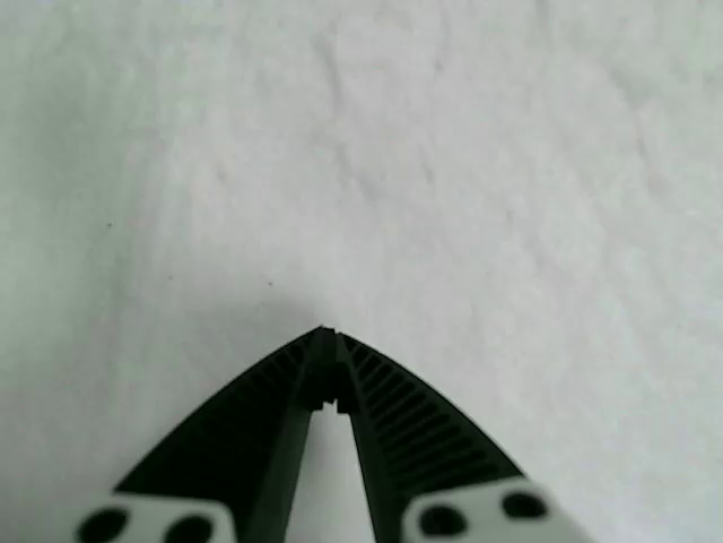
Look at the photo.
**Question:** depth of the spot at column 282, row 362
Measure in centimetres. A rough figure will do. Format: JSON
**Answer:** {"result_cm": 12}

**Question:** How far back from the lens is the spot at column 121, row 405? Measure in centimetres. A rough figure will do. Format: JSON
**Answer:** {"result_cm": 15}

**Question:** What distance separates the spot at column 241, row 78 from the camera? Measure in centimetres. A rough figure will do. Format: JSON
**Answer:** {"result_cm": 16}

